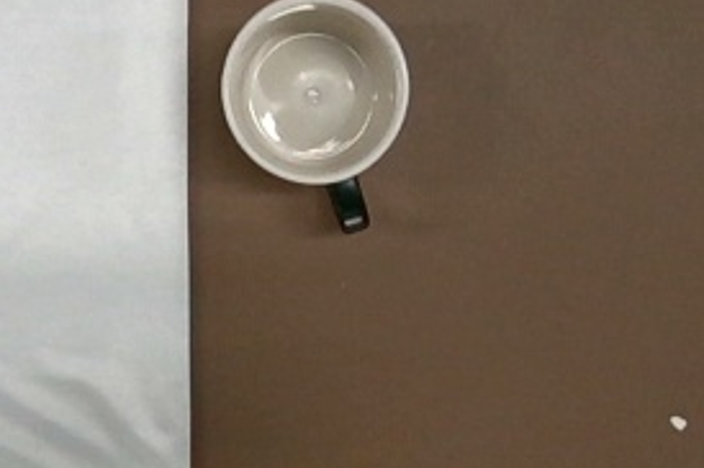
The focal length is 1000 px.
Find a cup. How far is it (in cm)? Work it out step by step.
Location: (317, 83)
Endpoints: (223, 74), (396, 131)
Size in pixels = sqrt((396 - 223)^2 + (131 - 74)^2) = 182 px
Real size: about 10.2 cm
Distance = focal length * real size / size in pixels = 1000 * 10.2 / 182 = 56.0 cm
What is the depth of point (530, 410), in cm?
61.0
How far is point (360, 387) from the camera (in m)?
0.61
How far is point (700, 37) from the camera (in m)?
0.57
